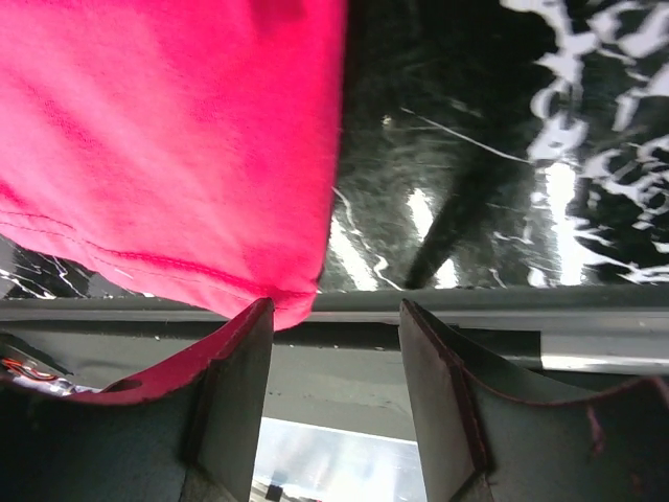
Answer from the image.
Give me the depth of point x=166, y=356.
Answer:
Roughly 287 millimetres from the viewpoint.
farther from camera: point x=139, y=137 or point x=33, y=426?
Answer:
Point x=139, y=137 is deeper.
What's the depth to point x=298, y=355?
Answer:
Close to 219 millimetres.
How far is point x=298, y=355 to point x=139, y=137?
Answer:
It comes to 139 millimetres.
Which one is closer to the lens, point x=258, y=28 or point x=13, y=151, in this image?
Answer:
Should be point x=258, y=28.
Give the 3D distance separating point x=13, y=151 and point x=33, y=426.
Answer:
Close to 132 millimetres.
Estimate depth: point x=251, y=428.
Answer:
That's 114 millimetres.
